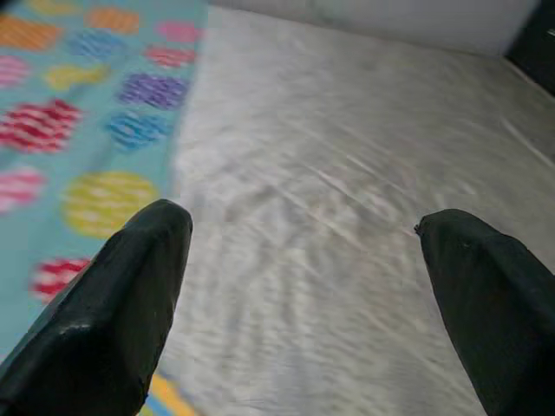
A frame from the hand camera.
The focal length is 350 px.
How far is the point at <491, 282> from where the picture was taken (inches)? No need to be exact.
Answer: About 3in from the camera.
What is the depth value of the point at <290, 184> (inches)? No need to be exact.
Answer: Its depth is about 25in.
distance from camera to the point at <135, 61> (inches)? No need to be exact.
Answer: The depth is 33in.
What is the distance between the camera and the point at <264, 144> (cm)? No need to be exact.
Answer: Approximately 71cm.
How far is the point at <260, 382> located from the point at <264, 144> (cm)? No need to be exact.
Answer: 45cm
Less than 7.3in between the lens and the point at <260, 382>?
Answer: no
